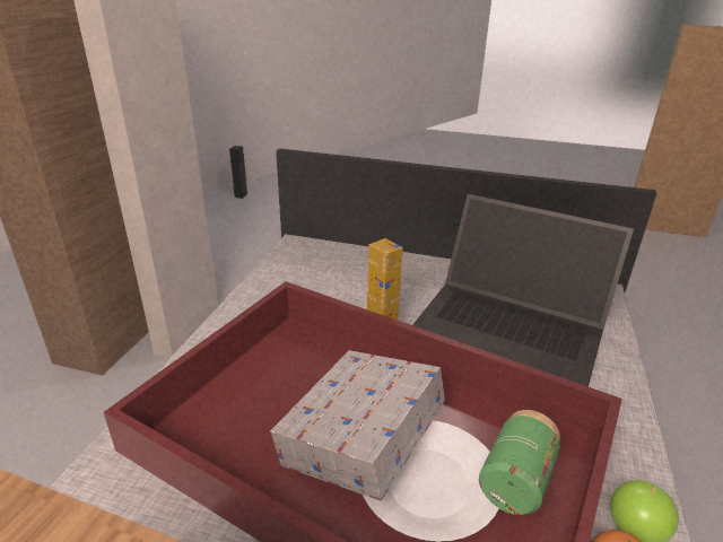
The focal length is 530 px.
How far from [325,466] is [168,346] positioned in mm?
1579

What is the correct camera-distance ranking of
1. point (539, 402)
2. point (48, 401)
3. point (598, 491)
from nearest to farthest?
point (598, 491) → point (539, 402) → point (48, 401)

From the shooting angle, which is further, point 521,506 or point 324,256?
point 324,256

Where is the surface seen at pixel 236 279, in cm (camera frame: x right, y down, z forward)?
(-62.5, 4.2, 265.4)

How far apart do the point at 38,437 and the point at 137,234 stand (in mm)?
746

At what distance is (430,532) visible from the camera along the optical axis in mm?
633

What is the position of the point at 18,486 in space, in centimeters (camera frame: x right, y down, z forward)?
(-16.6, 10.4, 25.7)

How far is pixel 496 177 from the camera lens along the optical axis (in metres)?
1.135

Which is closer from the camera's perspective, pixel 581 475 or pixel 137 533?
pixel 137 533

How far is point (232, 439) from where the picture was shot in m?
0.769

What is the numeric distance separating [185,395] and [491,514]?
0.483 m

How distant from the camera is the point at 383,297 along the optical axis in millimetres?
915

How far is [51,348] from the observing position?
202.8 cm

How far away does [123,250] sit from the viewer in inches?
79.74

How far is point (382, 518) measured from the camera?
0.642 m

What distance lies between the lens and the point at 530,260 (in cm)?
105.9

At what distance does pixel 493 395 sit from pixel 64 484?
630 millimetres
